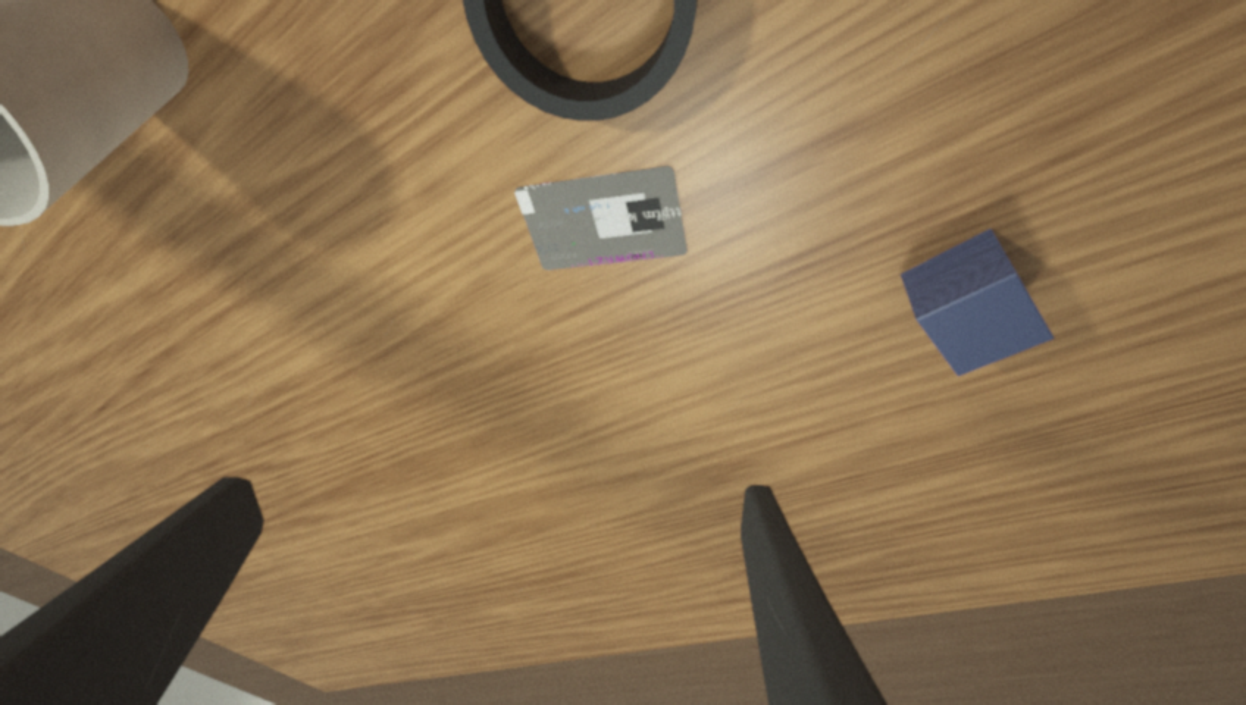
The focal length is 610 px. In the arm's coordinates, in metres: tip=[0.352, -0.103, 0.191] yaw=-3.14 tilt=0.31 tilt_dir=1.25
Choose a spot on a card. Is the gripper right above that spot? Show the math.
Card: pixel (604, 218)
Spot straight below the gripper: (622, 103)
Offset right in the picture ≈ -0.009 m
Offset up in the picture ≈ -0.062 m
Picture right, in the arm's axes = (cos(yaw), sin(yaw)) = (cos(-3.14), sin(-3.14)) = (-1.000, -0.002)
Picture up, in the arm's axes = (-sin(yaw), cos(yaw)) = (0.002, -1.000)
Move = offset right × picture right + offset up × picture up = -0.009 × (-1.000, -0.002) + (-0.062) × (0.002, -1.000) = (0.009, 0.062) m
Goal = tip + move = (0.352, -0.103) + (0.009, 0.062) = (0.361, -0.041) m
Length of the move = √(0.009² + 0.062²) = 0.063 m
Lined up (within 0.02 m)? 0.063 ≥ 0.02, so no
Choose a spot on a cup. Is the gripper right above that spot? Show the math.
Cup: pixel (75, 90)
Spot straight below the gripper: (622, 103)
Offset right in the picture ≈ -0.205 m
Offset up in the picture ≈ 0.024 m
Picture right, in the arm's axes = (cos(yaw), sin(yaw)) = (cos(-3.14), sin(-3.14)) = (-1.000, -0.002)
Picture up, in the arm's axes = (-sin(yaw), cos(yaw)) = (0.002, -1.000)
Move = offset right × picture right + offset up × picture up = -0.205 × (-1.000, -0.002) + 0.024 × (0.002, -1.000) = (0.205, -0.024) m
Goal = tip + move = (0.352, -0.103) + (0.205, -0.024) = (0.557, -0.127) m
Length of the move = √(0.205² + (-0.024)²) = 0.206 m
Lined up (within 0.02 m)? 0.206 ≥ 0.02, so no
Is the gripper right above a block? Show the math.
Block: pixel (974, 304)
Spot straight below the gripper: (622, 103)
Offset right in the picture ≈ 0.176 m
Offset up in the picture ≈ -0.073 m
Picture right, in the arm's axes = (cos(yaw), sin(yaw)) = (cos(-3.14), sin(-3.14)) = (-1.000, -0.002)
Picture up, in the arm's axes = (-sin(yaw), cos(yaw)) = (0.002, -1.000)
Move = offset right × picture right + offset up × picture up = 0.176 × (-1.000, -0.002) + (-0.073) × (0.002, -1.000) = (-0.176, 0.073) m
Goal = tip + move = (0.352, -0.103) + (-0.176, 0.073) = (0.176, -0.030) m
Length of the move = √((-0.176)² + 0.073²) = 0.191 m
Lined up (within 0.02 m)? 0.191 ≥ 0.02, so no
